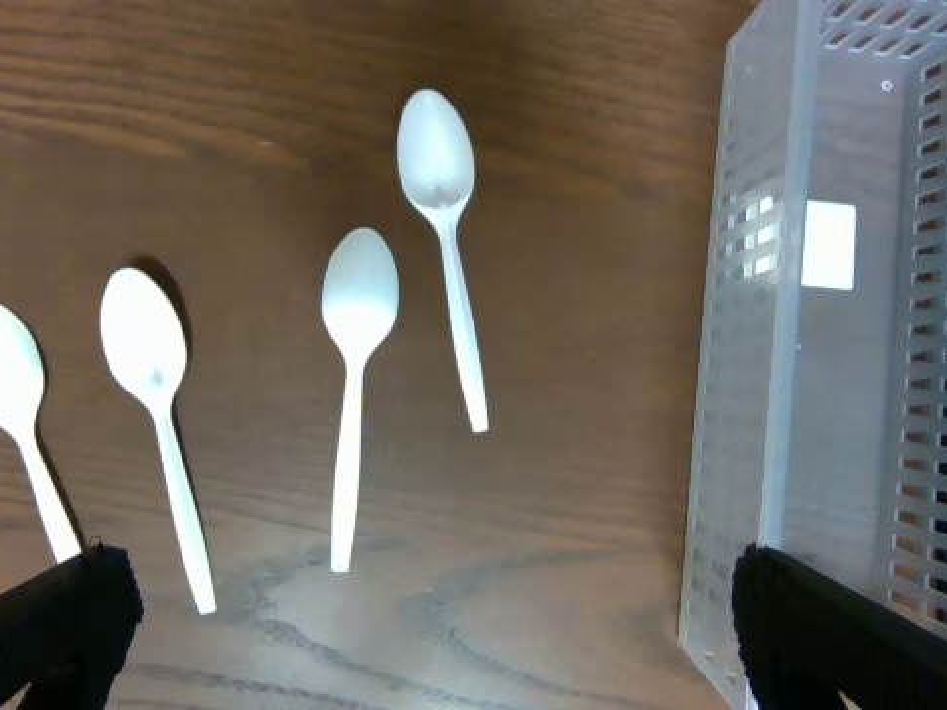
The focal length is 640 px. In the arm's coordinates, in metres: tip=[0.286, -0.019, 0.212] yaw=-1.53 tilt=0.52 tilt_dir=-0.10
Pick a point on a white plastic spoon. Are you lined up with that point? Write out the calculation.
White plastic spoon: pixel (358, 288)
Where the gripper would land: (388, 451)
Offset right in the picture ≈ -0.017 m
Offset up in the picture ≈ 0.080 m
Picture right, in the arm's axes = (cos(yaw), sin(yaw)) = (cos(-1.53), sin(-1.53)) = (0.041, -0.999)
Picture up, in the arm's axes = (-sin(yaw), cos(yaw)) = (0.999, 0.041)
Move = offset right × picture right + offset up × picture up = -0.017 × (0.041, -0.999) + 0.080 × (0.999, 0.041) = (0.079, 0.020) m
Target = tip + move = (0.286, -0.019) + (0.079, 0.020) = (0.365, 0.001) m
Distance to move = √(0.079² + 0.020²) = 0.081 m
Lined up (within 0.02 m)? 0.081 ≥ 0.02, so no
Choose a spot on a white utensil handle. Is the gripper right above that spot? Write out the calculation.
White utensil handle: pixel (192, 543)
Where the gripper would land: (388, 451)
Offset right in the picture ≈ -0.094 m
Offset up in the picture ≈ -0.044 m
Picture right, in the arm's axes = (cos(yaw), sin(yaw)) = (cos(-1.53), sin(-1.53)) = (0.041, -0.999)
Picture up, in the arm's axes = (-sin(yaw), cos(yaw)) = (0.999, 0.041)
Move = offset right × picture right + offset up × picture up = -0.094 × (0.041, -0.999) + (-0.044) × (0.999, 0.041) = (-0.048, 0.092) m
Target = tip + move = (0.286, -0.019) + (-0.048, 0.092) = (0.238, 0.073) m
Distance to move = √((-0.048)² + 0.092²) = 0.104 m
Lined up (within 0.02 m)? 0.104 ≥ 0.02, so no
